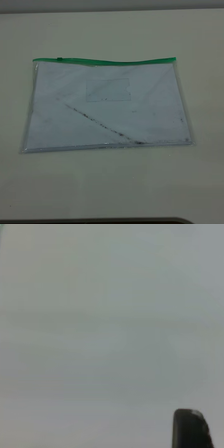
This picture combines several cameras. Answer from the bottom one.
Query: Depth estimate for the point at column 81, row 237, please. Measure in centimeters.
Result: 60.9 centimeters.
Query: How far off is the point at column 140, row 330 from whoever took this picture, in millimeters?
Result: 543 millimeters.
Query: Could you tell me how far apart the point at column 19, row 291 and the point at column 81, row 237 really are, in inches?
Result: 4.8 inches.
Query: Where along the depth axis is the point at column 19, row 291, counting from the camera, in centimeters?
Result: 55.6 centimeters.
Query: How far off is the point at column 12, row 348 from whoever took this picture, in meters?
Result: 0.515 meters.
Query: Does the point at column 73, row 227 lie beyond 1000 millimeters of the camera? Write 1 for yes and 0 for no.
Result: 0
